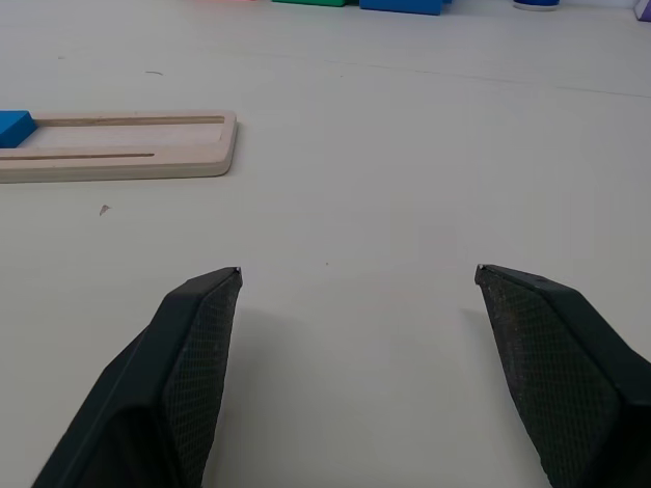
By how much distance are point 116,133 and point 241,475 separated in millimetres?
181

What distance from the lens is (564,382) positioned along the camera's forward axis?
0.224ft

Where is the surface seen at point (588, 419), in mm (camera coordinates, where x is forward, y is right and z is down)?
(63, 40, 27)

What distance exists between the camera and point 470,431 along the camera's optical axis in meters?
0.096

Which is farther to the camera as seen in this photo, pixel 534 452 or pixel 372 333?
pixel 372 333

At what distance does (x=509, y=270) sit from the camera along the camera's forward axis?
0.316 feet

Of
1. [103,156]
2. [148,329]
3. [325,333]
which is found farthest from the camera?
[103,156]

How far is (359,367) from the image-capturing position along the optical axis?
0.110m

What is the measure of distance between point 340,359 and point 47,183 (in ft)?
0.493

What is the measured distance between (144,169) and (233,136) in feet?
0.143

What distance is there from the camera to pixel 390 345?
11.5 cm

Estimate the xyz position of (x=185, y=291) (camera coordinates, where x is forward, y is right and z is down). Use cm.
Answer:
(7.8, -2.7, 0.9)

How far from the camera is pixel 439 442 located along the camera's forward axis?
0.094 m

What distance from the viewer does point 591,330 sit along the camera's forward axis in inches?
2.63

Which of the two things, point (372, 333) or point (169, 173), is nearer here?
point (372, 333)

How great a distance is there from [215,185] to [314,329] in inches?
3.52

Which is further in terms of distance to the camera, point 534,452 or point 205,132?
point 205,132

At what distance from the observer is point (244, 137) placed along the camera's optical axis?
0.210 metres

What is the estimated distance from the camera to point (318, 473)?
0.089 m

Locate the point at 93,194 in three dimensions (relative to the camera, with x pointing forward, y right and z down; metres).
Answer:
(0.169, -0.097, -0.021)

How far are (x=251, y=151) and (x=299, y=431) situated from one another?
14.1 cm

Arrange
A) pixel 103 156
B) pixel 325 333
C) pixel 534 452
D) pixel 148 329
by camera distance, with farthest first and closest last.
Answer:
1. pixel 103 156
2. pixel 325 333
3. pixel 534 452
4. pixel 148 329

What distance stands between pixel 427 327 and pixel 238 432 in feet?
0.193
